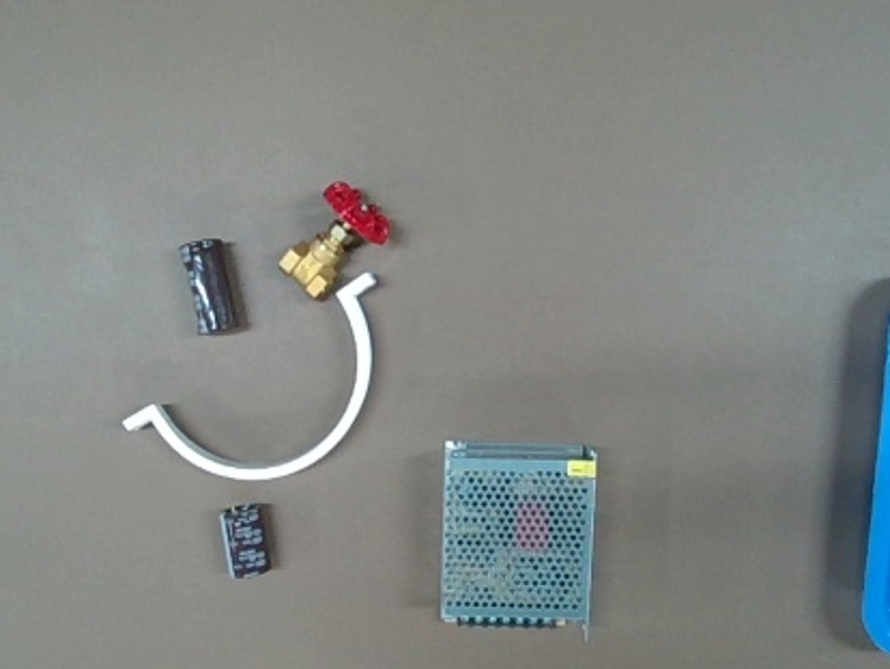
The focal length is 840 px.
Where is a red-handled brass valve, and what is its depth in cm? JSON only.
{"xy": [314, 261], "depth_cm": 55.5}
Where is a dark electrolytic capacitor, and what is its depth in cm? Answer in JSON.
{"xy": [205, 257], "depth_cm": 55.9}
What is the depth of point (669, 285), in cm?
57.3
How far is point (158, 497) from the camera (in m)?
0.600
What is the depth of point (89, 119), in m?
0.572
